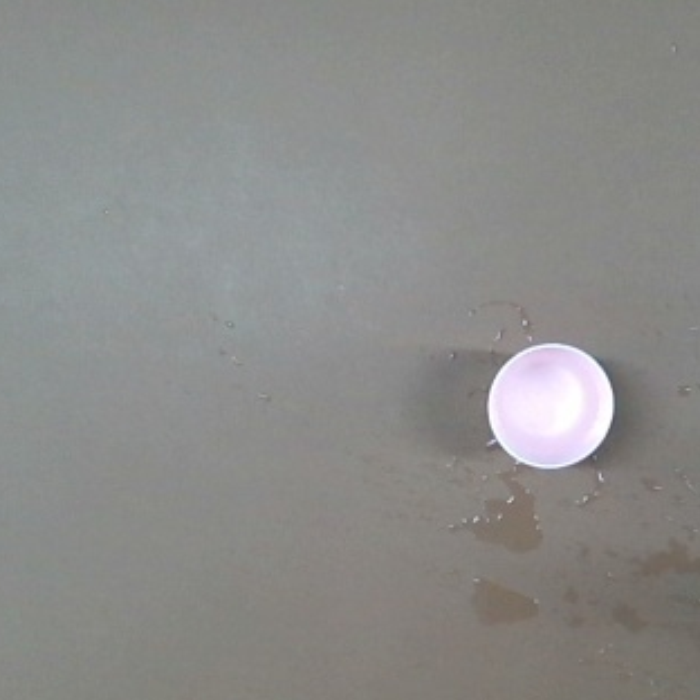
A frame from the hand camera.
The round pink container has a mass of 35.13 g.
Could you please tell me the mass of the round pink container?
35.13 g

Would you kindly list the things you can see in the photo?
I can see a round pink cup or bowl, a grey-brown surface, some brown wet-looking patches and small scattered bits.

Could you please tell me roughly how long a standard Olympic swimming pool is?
A standard Olympic swimming pool is 50 metres long.

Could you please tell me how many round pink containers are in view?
There is one round pink container in view.

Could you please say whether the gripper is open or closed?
No gripper is visible in this photo, so I can't tell whether it is open or closed.

Please work out how wide the pink cup at pixel (550, 404) is. Roughly is fine.
Approx. 8 centimetres

